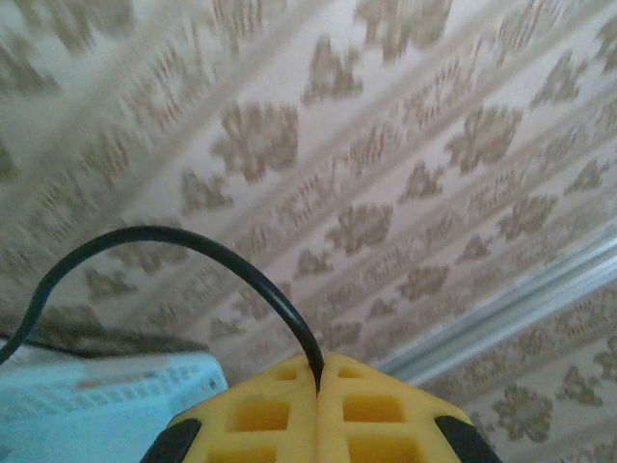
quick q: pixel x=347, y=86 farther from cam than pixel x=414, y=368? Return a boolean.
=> false
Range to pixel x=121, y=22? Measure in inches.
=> 8.3
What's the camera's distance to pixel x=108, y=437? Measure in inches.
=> 13.9
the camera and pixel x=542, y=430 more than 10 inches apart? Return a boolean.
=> true
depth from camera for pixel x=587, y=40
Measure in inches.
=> 11.1
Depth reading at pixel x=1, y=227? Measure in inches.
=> 11.0
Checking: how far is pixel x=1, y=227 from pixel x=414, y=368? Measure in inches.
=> 20.5
